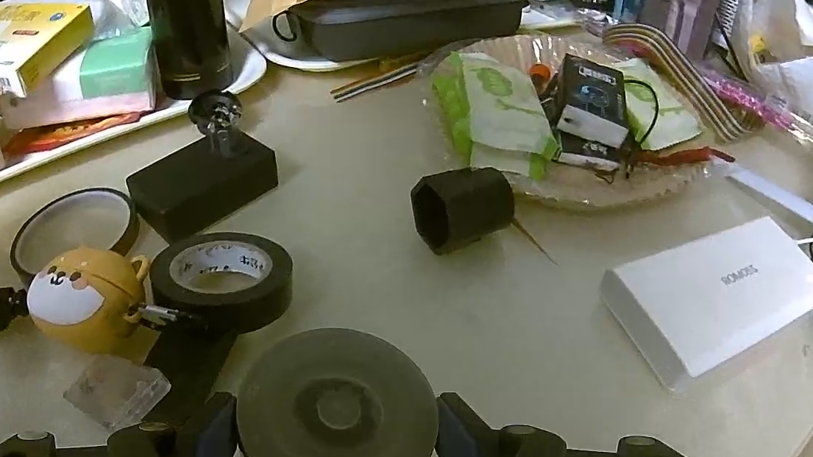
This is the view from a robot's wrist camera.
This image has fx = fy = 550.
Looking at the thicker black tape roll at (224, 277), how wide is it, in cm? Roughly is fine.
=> 7 centimetres.
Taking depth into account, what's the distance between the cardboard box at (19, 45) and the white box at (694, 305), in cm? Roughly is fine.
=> 49 centimetres.
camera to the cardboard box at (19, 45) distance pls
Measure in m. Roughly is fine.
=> 0.36 metres.
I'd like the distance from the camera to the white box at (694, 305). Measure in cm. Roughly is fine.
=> 25 centimetres.
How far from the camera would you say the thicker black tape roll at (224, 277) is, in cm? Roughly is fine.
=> 28 centimetres.
